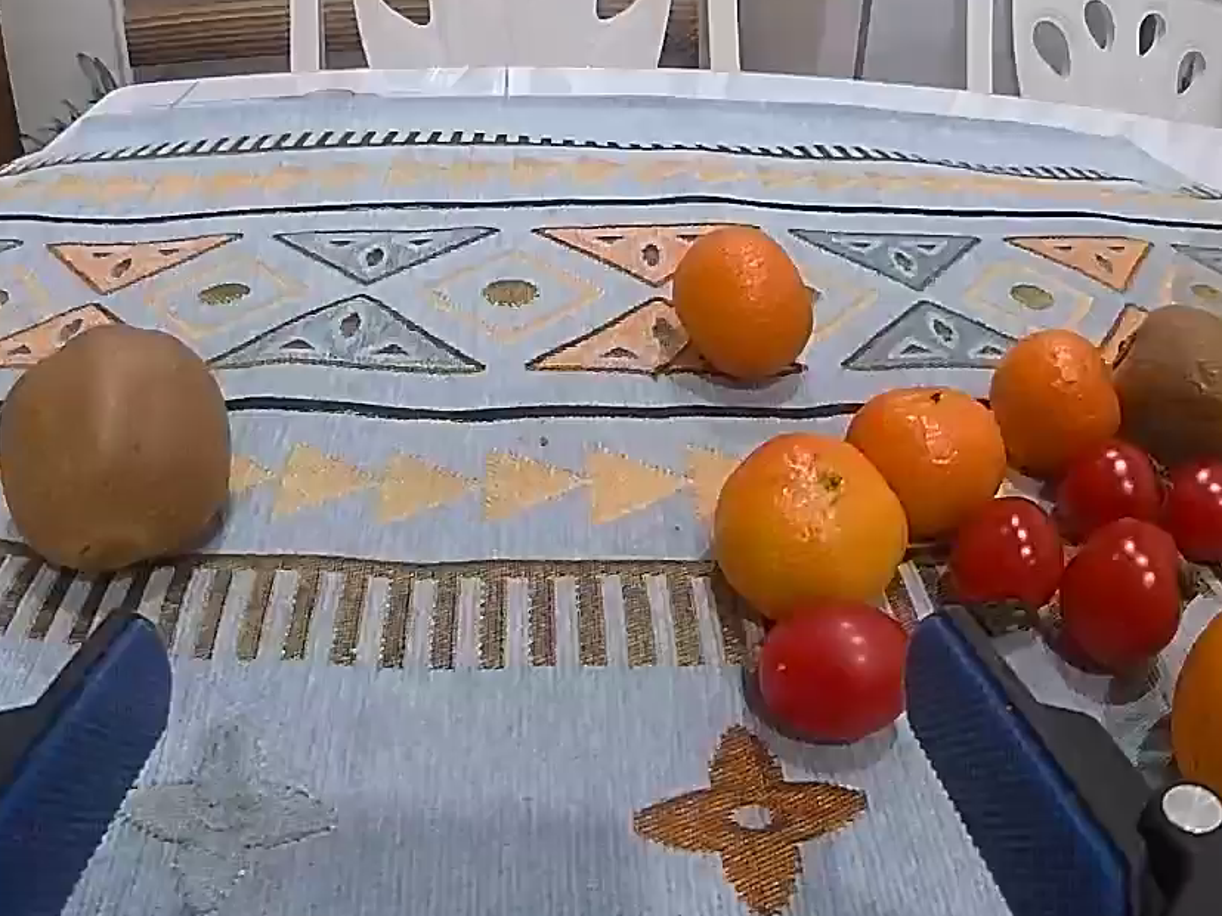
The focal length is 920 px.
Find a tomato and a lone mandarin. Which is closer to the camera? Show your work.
Tomato: at (831, 672), depth ≈ 15.8 cm
Lone mandarin: at (742, 300), depth ≈ 25.4 cm
Depths: 15.8 < 25.4
Closer: tomato
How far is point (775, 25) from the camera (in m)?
1.392
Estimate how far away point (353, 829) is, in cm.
15.0
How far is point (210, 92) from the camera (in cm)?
55.0
